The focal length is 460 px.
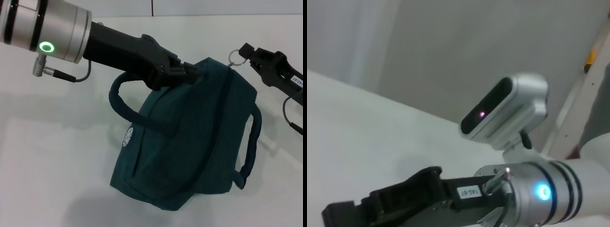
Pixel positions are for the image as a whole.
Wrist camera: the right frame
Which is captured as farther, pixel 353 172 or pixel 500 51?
pixel 500 51

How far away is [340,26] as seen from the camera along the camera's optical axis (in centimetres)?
101.4

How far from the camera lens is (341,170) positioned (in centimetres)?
57.1

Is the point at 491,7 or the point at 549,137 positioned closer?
the point at 491,7

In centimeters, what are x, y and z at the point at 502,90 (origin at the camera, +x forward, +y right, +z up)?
(41.9, 4.0, 2.1)

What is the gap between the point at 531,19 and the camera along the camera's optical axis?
5.322ft

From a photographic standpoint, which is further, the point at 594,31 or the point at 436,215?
the point at 594,31

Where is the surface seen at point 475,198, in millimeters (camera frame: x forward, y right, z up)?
(367, 13, -67)

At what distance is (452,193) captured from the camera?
1.165 ft

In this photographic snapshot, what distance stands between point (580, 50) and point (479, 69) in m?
0.36

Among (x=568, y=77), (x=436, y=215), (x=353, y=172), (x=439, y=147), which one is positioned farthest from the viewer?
(x=568, y=77)

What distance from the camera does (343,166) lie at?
580mm

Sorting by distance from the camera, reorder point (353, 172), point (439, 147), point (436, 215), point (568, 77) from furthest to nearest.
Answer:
point (568, 77), point (439, 147), point (353, 172), point (436, 215)

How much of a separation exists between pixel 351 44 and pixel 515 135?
81.4cm

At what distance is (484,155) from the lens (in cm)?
71.5

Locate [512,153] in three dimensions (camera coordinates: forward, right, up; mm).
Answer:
(448, 51, -38)

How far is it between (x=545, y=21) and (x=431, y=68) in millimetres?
427

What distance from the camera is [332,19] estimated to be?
94.7 cm

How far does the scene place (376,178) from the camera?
58.2cm

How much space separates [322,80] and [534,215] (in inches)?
18.52

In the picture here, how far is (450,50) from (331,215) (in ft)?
4.44

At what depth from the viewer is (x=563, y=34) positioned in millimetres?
1653

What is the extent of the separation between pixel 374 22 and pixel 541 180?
1.02 metres
